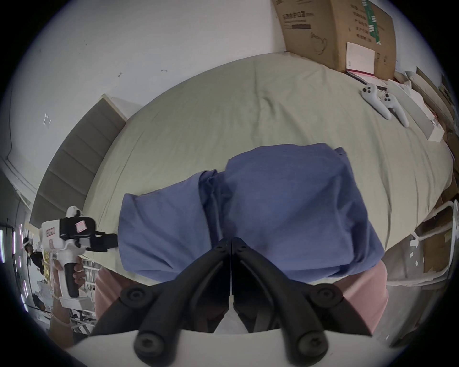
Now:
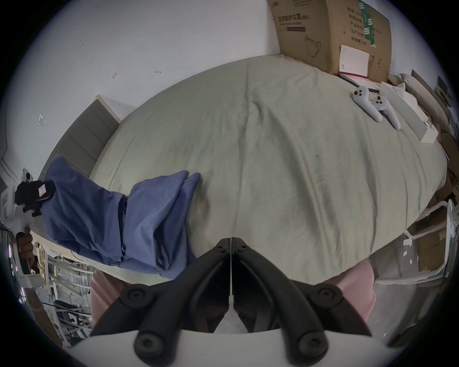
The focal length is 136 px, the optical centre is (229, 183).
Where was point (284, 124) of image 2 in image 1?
[297, 119]
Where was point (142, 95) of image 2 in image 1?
[148, 94]
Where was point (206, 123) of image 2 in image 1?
[216, 119]
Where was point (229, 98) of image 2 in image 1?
[239, 94]
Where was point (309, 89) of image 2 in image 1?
[319, 85]
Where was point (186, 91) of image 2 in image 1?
[193, 89]
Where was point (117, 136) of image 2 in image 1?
[124, 135]
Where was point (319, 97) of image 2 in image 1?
[329, 94]
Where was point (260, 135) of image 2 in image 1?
[273, 130]
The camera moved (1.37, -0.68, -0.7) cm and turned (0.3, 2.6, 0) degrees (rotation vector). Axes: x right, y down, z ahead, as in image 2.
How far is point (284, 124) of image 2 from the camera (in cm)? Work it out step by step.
In image 1: (297, 119)
Lens distortion: too large to triangulate
Estimated depth ≈ 24.8 cm
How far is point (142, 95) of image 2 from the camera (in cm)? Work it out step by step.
In image 1: (148, 94)
Lens distortion: too large to triangulate
Estimated depth ≈ 83.0 cm
